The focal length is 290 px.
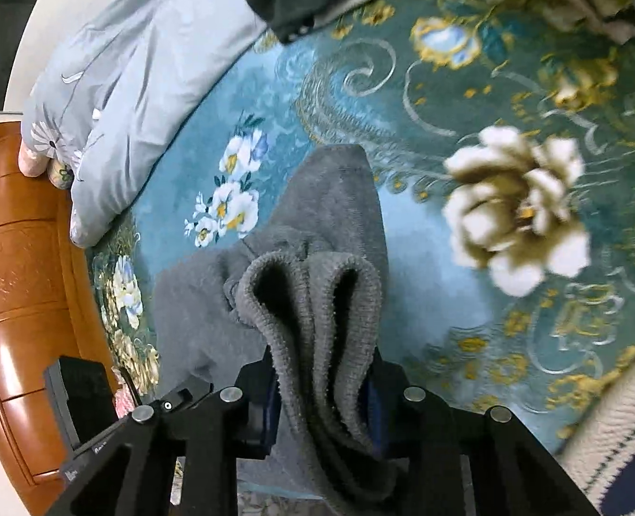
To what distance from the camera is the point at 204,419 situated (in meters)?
0.07

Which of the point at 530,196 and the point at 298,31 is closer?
the point at 530,196

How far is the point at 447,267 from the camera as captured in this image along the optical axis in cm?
25.3

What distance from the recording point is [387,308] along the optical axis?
28.5 centimetres

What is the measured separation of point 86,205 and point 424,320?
0.74 meters

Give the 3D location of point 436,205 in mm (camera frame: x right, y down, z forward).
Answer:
(111, -49, 254)

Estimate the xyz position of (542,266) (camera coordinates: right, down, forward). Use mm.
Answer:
(201, 6, 205)

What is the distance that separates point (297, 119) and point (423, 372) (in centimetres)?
32.0

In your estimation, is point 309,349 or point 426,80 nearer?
point 309,349

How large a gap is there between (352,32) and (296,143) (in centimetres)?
16.3

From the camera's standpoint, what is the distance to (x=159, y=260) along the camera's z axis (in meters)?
0.51

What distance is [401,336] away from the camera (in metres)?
0.28

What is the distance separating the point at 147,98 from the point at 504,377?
2.301 feet

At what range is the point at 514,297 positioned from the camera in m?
0.22

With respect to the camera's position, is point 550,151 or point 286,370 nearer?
point 286,370

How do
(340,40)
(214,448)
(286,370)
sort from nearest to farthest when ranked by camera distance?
(214,448), (286,370), (340,40)

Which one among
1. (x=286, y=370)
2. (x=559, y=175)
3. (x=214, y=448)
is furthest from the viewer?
(x=559, y=175)

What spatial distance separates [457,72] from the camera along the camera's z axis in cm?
22.7

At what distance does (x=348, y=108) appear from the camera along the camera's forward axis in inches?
11.52

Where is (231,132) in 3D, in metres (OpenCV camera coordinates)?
(-0.126, -0.184, 0.389)

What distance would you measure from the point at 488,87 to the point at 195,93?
1.456 feet

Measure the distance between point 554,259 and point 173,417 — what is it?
0.29 m

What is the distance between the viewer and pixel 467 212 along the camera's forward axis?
0.24 m
